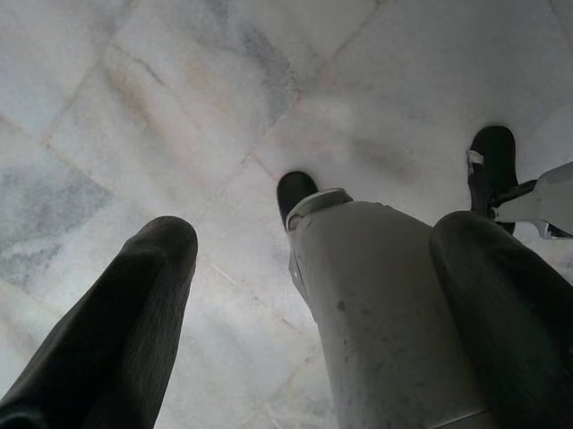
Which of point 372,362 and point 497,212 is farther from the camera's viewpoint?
point 497,212

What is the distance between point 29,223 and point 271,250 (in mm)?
382

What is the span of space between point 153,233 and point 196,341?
573 millimetres

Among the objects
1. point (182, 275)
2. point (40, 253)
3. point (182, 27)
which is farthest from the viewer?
point (40, 253)

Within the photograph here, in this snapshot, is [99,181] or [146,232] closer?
[146,232]

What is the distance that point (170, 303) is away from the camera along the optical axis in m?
0.078

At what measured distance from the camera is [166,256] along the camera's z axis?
0.254 feet

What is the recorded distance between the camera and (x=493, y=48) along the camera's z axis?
516 mm

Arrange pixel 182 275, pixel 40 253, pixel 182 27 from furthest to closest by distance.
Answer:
pixel 40 253
pixel 182 27
pixel 182 275

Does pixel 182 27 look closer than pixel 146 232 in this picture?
No

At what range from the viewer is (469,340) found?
0.267ft

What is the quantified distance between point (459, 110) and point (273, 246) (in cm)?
34.6

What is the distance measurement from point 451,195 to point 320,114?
0.236 meters

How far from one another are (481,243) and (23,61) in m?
0.654

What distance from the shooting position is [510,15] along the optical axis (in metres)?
0.508

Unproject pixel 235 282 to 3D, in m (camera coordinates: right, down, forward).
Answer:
(-0.085, 0.111, 0.586)

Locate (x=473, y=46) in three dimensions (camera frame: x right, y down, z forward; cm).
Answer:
(26.4, -24.1, 51.6)

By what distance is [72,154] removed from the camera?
548mm

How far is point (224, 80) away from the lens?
20.74 inches

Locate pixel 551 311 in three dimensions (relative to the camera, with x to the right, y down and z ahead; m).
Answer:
(0.044, 0.017, 0.061)

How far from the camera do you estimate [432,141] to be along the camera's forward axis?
1.782 ft

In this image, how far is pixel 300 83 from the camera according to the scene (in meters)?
0.527

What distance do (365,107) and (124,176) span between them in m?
0.377
